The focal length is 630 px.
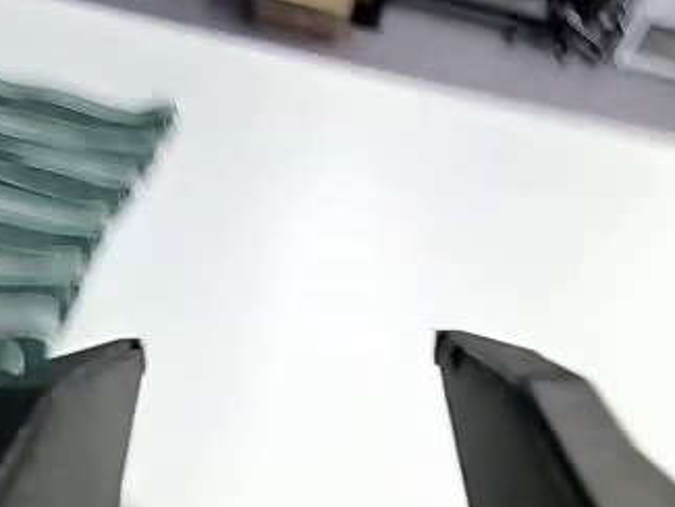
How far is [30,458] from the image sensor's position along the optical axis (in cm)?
6.3

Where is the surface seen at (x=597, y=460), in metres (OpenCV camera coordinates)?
(0.026, 0.021, 0.064)

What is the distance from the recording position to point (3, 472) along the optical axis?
59 millimetres

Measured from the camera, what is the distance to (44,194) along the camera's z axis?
0.930 ft

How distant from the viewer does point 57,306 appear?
0.756 feet

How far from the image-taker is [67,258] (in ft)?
0.83

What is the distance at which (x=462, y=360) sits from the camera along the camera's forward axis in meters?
0.09

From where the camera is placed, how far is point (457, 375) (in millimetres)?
93

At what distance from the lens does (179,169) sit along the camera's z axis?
33.3cm

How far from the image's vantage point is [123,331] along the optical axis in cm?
23.2
